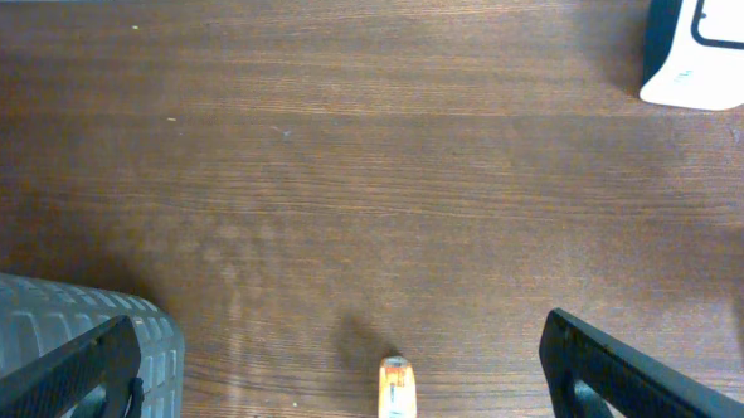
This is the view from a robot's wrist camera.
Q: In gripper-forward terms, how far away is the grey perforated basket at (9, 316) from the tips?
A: ~0.065 meters
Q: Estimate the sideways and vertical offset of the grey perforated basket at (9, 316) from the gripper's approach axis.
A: Left: 0.146 meters, down: 0.055 meters
